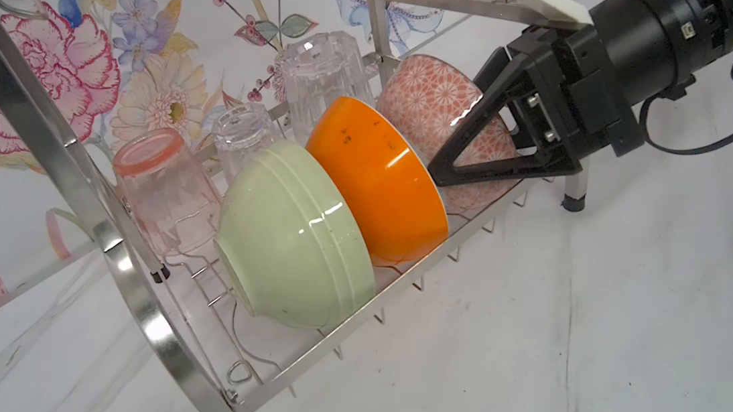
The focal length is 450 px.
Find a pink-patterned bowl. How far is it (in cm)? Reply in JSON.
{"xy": [431, 94], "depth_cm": 28.3}
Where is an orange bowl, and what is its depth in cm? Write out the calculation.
Position in the image: (381, 177)
Endpoints: (333, 102), (423, 256)
Span in pixels = √((423 − 333)² + (256 − 102)²) = 178 px
Physical span ≈ 10.5 cm
Distance = focal length × physical span ÷ span in pixels = 450 × 10.5 ÷ 178 = 26.5 cm
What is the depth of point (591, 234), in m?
0.357
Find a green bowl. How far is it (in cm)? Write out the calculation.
Position in the image: (287, 241)
Endpoints: (245, 162), (332, 326)
Span in pixels = √((332 − 245)² + (326 − 162)²) = 186 px
Physical span ≈ 10.1 cm
Distance = focal length × physical span ÷ span in pixels = 450 × 10.1 ÷ 186 = 24.4 cm
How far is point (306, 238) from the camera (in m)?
0.239
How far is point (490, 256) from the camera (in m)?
0.367
